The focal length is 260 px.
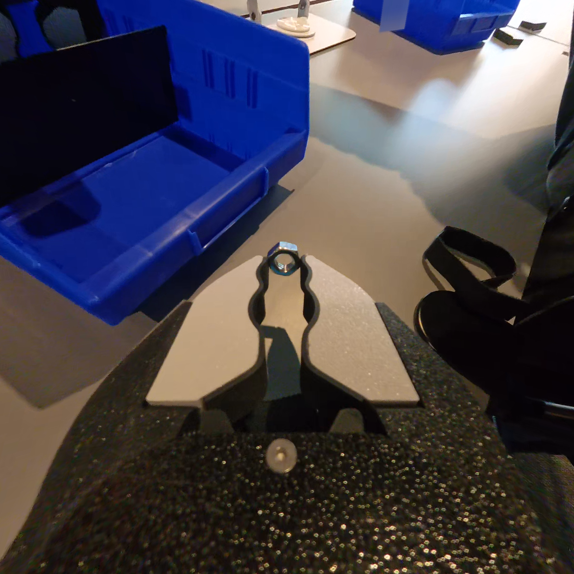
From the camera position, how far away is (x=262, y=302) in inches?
4.14

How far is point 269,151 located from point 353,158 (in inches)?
5.50

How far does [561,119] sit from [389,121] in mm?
182

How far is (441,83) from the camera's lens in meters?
0.430

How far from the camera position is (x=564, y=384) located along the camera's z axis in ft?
0.652

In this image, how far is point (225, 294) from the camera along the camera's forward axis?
9.7 centimetres

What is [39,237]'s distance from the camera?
187 mm

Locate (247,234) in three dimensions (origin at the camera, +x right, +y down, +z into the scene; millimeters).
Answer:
(-33, -45, 216)

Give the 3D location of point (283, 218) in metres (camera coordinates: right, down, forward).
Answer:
(-0.003, -0.062, 0.231)

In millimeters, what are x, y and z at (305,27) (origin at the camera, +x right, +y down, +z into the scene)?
(32, -476, 461)

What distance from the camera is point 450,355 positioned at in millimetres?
177

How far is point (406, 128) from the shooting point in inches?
13.33

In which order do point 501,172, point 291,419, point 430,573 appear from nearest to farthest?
point 430,573, point 291,419, point 501,172

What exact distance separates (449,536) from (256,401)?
1.95 inches

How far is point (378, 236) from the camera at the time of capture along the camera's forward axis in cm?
23.3

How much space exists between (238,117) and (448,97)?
14.87 inches

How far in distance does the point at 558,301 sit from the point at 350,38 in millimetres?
570

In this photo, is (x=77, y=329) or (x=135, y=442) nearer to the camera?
(x=135, y=442)

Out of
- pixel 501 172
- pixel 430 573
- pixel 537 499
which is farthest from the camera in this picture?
pixel 501 172

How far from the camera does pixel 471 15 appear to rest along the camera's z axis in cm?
47.6

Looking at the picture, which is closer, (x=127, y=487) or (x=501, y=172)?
(x=127, y=487)

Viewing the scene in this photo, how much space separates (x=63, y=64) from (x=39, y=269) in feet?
0.581

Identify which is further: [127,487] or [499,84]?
[499,84]
